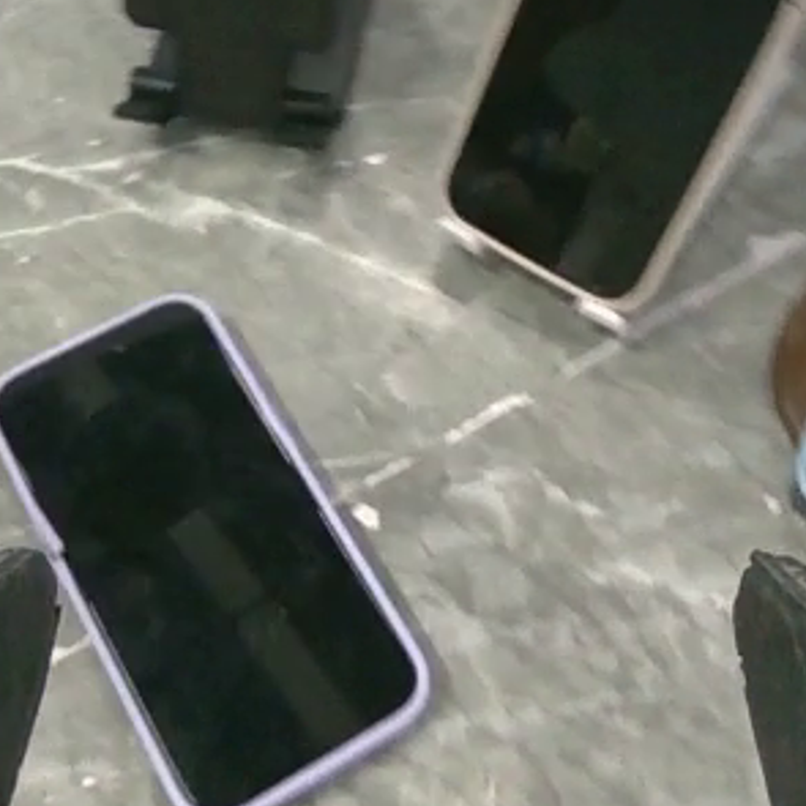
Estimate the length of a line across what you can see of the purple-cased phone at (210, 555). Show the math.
Real size ≈ 7.7 cm
Opposite edges: (83, 621), (331, 494)
Size in pixels = √((331 − 83)² + (621 − 494)²) = 279 px
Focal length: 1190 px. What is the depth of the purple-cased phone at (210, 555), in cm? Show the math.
Depth = focal length × real size / size in pixels = 1190 × 7.7 / 279 = 32.8 cm
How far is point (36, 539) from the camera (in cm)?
34.5
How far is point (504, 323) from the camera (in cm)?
37.9
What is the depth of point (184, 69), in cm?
38.4
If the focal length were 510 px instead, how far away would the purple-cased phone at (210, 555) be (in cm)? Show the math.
Depth = focal length × real size / size in pixels = 510 × 7.7 / 279 = 14.1 cm
